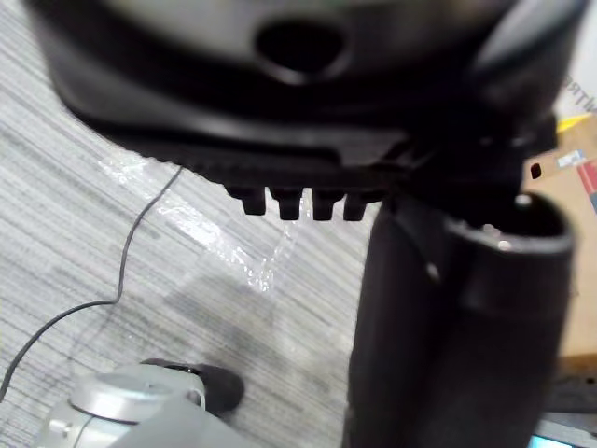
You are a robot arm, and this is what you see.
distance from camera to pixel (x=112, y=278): 537 millimeters
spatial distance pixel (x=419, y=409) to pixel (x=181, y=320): 612 millimeters
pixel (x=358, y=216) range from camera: 137 millimeters
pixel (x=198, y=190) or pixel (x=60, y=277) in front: pixel (x=60, y=277)
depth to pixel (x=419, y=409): 45 millimeters
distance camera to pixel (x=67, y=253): 516 millimeters
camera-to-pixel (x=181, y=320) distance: 570 millimeters
